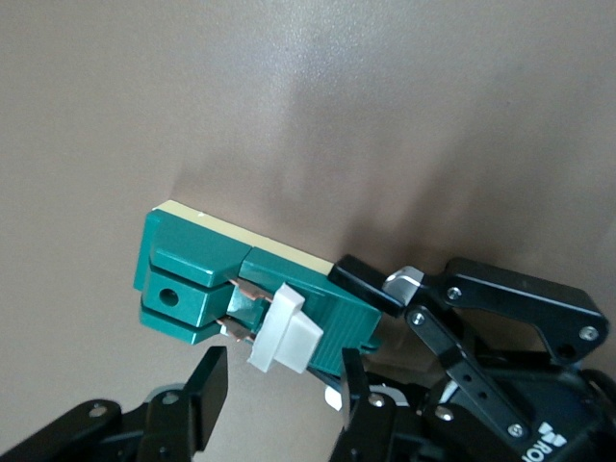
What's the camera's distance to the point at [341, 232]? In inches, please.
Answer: ~7.3 in
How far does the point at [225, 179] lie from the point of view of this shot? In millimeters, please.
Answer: ~186 mm
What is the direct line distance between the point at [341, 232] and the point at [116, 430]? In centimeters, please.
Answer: ~12.1 cm
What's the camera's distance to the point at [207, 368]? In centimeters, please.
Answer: ~13.8 cm
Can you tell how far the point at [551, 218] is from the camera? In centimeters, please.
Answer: ~16.7 cm
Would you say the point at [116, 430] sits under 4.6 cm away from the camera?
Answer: No
